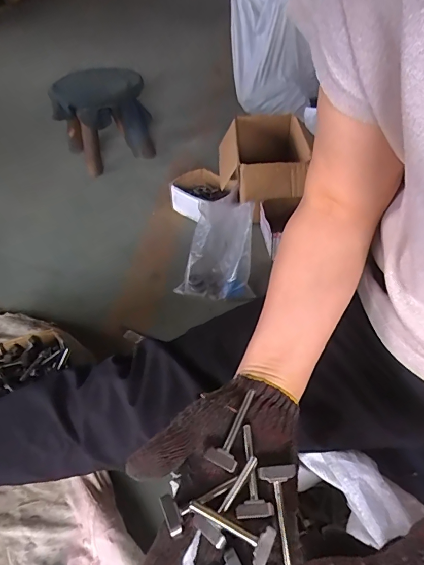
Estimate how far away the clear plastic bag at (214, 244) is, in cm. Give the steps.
Edges: (232, 189), (232, 299)
Real size ≈ 23.3 cm
Size in the image = 299 - 189 = 110 px
Focal length ≈ 390 px
Depth = focal length × real size / size in the image = 390 × 23.3 / 110 = 82.6 cm
